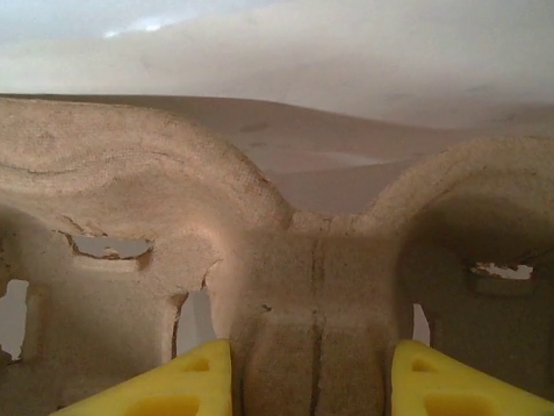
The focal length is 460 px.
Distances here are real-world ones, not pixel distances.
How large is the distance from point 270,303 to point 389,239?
0.085 ft

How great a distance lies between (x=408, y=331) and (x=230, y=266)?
41 mm

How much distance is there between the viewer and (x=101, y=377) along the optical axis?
0.12 m

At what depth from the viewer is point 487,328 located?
11.3cm

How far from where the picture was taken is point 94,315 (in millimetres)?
124

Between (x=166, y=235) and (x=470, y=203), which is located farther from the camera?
(x=166, y=235)

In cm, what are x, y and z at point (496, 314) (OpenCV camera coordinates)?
(5.6, 2.7, 11.2)

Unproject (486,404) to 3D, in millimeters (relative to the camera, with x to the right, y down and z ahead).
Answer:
(32, 30, 68)

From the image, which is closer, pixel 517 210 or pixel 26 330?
pixel 517 210

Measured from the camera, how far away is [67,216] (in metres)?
0.10

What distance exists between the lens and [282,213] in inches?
3.39

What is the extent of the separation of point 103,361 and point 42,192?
0.177ft

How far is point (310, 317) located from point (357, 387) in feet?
0.05

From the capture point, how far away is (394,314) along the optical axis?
0.09 metres

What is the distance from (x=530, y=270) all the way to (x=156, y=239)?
0.314 feet

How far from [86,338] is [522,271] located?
11.5cm

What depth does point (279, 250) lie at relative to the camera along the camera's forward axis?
0.09 metres

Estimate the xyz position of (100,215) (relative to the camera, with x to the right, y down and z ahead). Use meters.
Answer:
(-0.039, 0.002, 0.105)

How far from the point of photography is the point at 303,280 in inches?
3.45

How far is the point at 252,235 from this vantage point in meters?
0.09

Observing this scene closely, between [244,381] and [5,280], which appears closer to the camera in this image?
[244,381]
